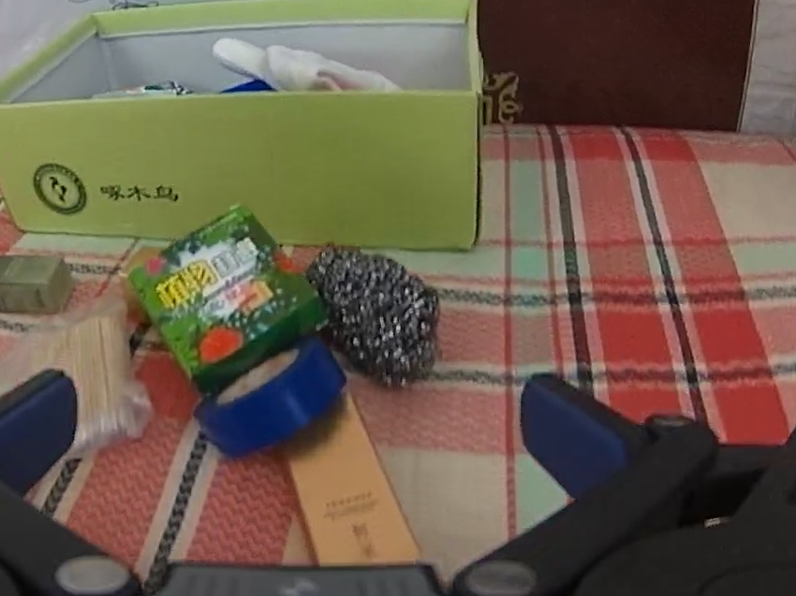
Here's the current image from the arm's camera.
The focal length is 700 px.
Looking at the blue tape roll at x=276, y=397, how wide is it?
23 mm
How wide does the hand have to open to take the steel scourer at x=375, y=312?
A: 47 mm B: 22 mm
A: 47 mm
What distance is the light green box at x=239, y=172 from the camera at?
A: 353 mm B: 97 mm C: 185 mm
A: 353 mm
Estimate the camera's range to the green packet at x=225, y=294.
A: 27 mm B: 58 mm C: 278 mm D: 127 mm
C: 278 mm
Length of the blue tape roll at x=276, y=397 (longest side)?
A: 94 mm B: 55 mm
B: 55 mm
Tell me how far into the scene the blue tape roll at x=276, y=397 sits, measured from the camera.
A: 235 mm B: 480 mm
A: 235 mm
Which is the closer of the two, the steel scourer at x=375, y=312 or the tan box at x=356, y=504?
A: the steel scourer B: the tan box
B: the tan box
